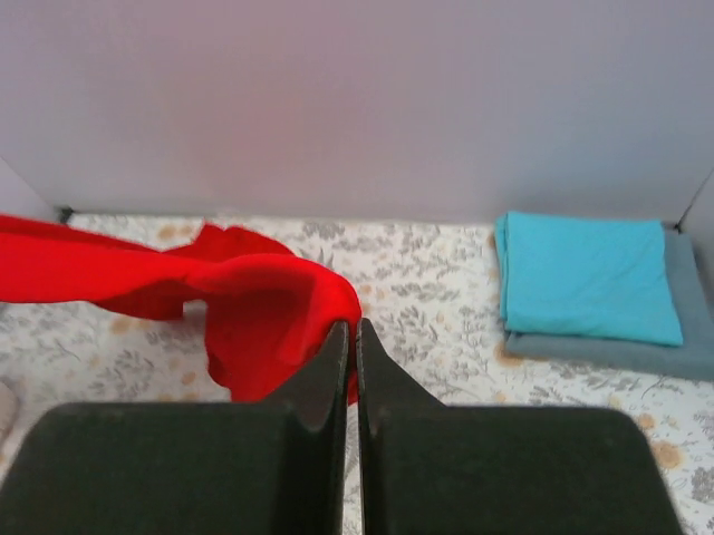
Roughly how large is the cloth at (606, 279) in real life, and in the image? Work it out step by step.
Real span: about 21.9 cm
Opposite edges: (501, 273), (668, 283)
Apparent span = sqrt((668 - 501)^2 + (283 - 273)^2) = 167 px
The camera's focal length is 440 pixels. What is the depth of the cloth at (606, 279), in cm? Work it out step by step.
Depth = focal length * real span / apparent span = 440 * 21.9 / 167 = 57.7 cm
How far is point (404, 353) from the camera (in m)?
0.622
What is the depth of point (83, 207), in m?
0.920
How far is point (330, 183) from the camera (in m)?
0.750
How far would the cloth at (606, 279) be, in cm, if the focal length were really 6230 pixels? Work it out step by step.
Depth = focal length * real span / apparent span = 6230 * 21.9 / 167 = 817.0 cm
